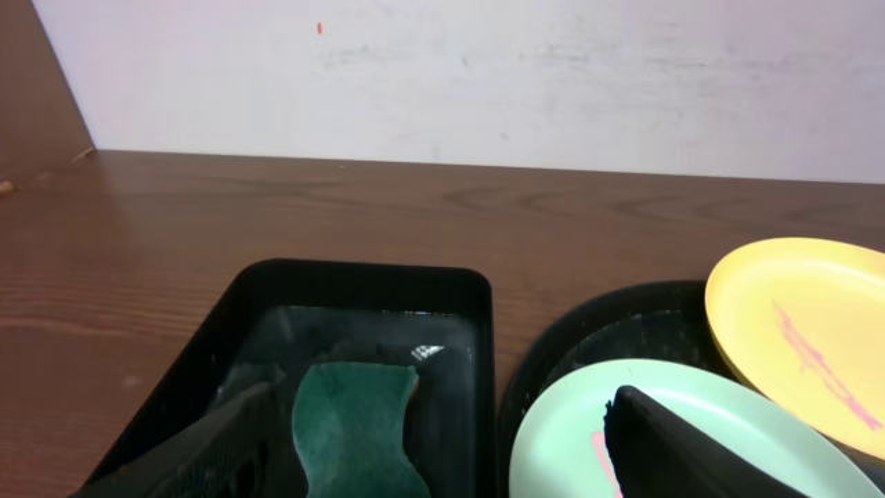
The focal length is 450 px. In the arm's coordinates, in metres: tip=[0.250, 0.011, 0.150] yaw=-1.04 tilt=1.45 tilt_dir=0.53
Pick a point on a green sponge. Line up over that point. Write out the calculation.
Green sponge: at (351, 399)
Spot straight below the gripper: below the picture
Offset right in the picture ≈ -0.049 m
Offset up in the picture ≈ 0.104 m
Picture right, in the arm's axes = (cos(yaw), sin(yaw)) = (cos(-1.04), sin(-1.04)) = (0.506, -0.862)
Picture up, in the arm's axes = (-sin(yaw), cos(yaw)) = (0.862, 0.506)
Move = offset right × picture right + offset up × picture up = -0.049 × (0.506, -0.862) + 0.104 × (0.862, 0.506) = (0.065, 0.095) m
Target = tip + move = (0.250, 0.011) + (0.065, 0.095) = (0.315, 0.106) m
Distance to move = √(0.065² + 0.095²) = 0.115 m
Lined up to begin with (within 0.02 m)? 0.115 ≥ 0.02, so no
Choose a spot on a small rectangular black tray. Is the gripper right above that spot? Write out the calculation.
Small rectangular black tray: at (302, 313)
Spot straight below the gripper: below the picture
Offset right in the picture ≈ -0.110 m
Offset up in the picture ≈ 0.210 m
Picture right, in the arm's axes = (cos(yaw), sin(yaw)) = (cos(-1.04), sin(-1.04)) = (0.506, -0.862)
Picture up, in the arm's axes = (-sin(yaw), cos(yaw)) = (0.862, 0.506)
Move = offset right × picture right + offset up × picture up = -0.110 × (0.506, -0.862) + 0.210 × (0.862, 0.506) = (0.125, 0.201) m
Target = tip + move = (0.250, 0.011) + (0.125, 0.201) = (0.375, 0.212) m
Distance to move = √(0.125² + 0.201²) = 0.237 m
Lined up (within 0.02 m)? 0.237 ≥ 0.02, so no
